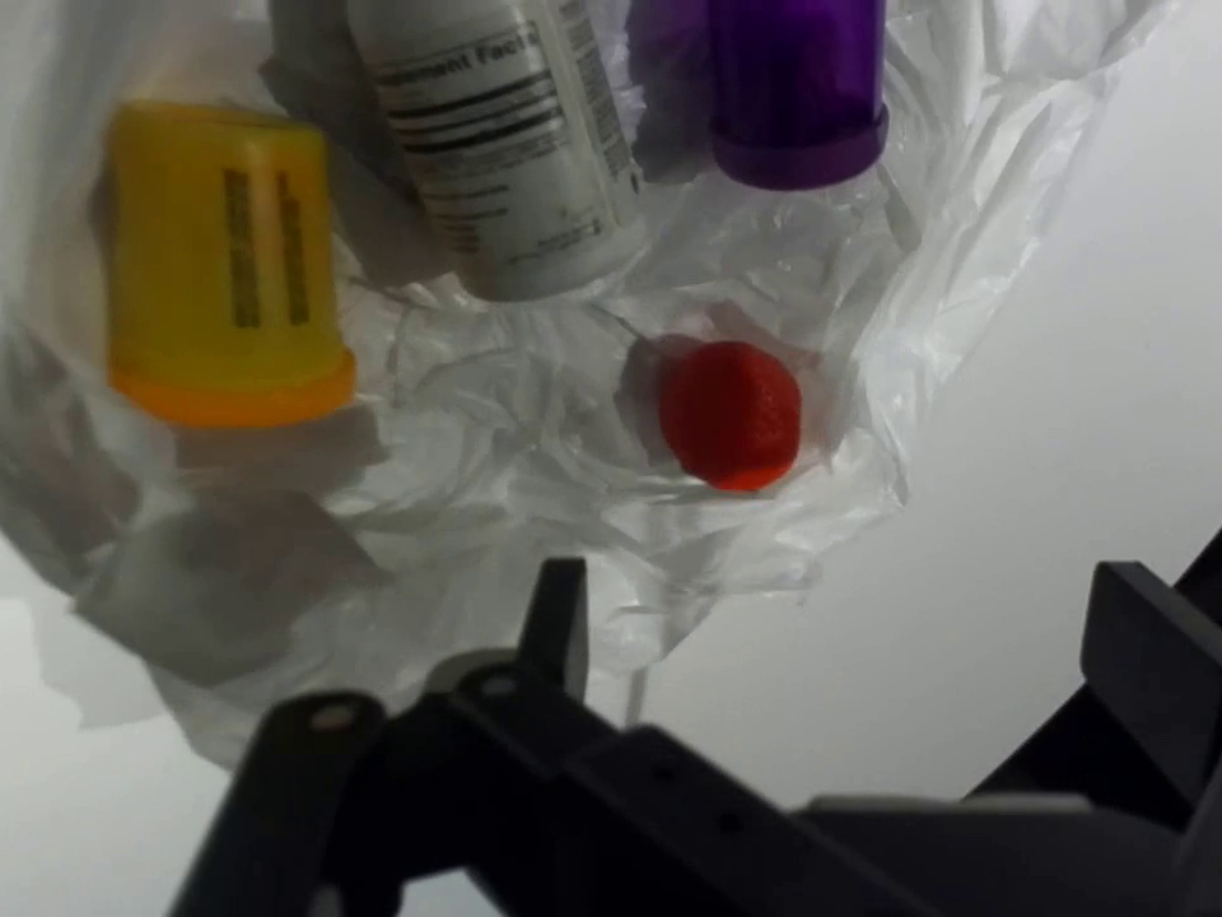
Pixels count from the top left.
real length of the yellow tub in mm? 62 millimetres.
Estimate how far from the lens the purple container is. In mm, please. 225 millimetres.
distance from camera to the yellow tub in mm? 178 millimetres.
